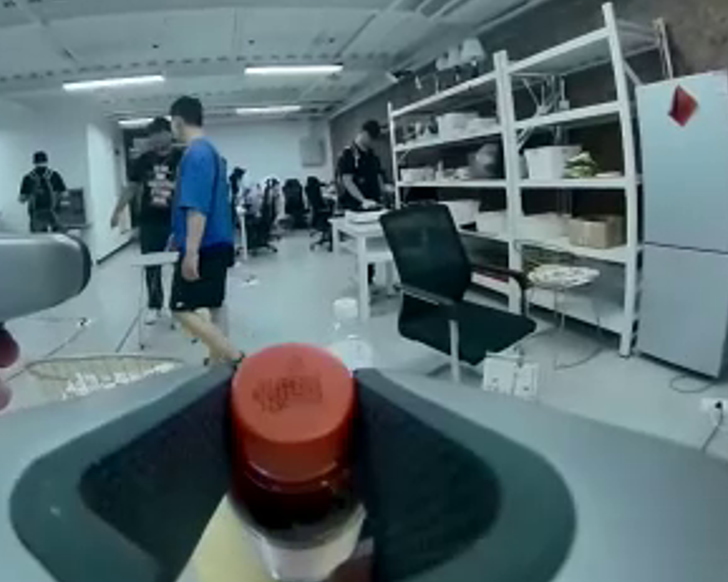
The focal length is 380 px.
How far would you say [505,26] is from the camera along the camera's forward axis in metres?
2.963

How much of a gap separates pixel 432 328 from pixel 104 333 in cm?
260.7

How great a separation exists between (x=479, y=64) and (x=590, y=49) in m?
1.324

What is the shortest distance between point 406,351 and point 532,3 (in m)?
2.937

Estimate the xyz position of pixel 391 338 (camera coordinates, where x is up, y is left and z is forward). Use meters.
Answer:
(-0.342, -0.199, 2.808)

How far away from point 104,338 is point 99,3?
282.7 centimetres

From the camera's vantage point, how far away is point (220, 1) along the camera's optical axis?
234.4 centimetres

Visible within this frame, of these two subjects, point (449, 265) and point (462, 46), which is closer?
point (449, 265)

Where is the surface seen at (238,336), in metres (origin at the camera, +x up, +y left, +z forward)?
(-0.381, 0.964, 2.918)

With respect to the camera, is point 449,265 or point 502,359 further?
point 449,265

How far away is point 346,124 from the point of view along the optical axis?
198.65 inches

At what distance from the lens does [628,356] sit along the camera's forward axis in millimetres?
2172

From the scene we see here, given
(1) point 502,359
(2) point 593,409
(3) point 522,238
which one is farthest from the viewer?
(3) point 522,238

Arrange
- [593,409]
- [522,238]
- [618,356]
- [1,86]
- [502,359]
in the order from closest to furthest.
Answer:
[502,359], [593,409], [618,356], [522,238], [1,86]

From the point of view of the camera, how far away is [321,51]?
423.0 cm

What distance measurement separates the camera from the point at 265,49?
3.967 meters

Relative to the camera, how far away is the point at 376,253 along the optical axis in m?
2.774

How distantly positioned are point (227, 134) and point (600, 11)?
4.779 metres

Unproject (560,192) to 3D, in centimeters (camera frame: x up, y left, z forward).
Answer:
(71.4, -160.6, 292.2)

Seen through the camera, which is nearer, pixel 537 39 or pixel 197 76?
pixel 537 39

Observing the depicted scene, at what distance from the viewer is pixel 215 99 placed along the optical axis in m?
4.466

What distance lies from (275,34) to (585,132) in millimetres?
3299

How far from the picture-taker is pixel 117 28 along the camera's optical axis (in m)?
2.651
